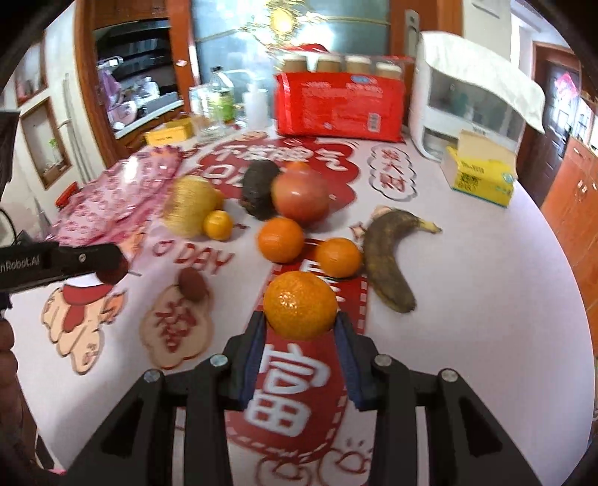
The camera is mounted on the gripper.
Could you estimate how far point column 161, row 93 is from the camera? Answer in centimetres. 130.0 cm.
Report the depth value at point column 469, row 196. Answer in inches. 12.4 in.
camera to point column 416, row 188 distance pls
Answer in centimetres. 32.3 cm.
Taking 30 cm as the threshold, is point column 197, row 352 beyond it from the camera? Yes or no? No.
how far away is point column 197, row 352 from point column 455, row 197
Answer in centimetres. 41.4 cm.
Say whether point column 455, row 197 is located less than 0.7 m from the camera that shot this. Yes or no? Yes.
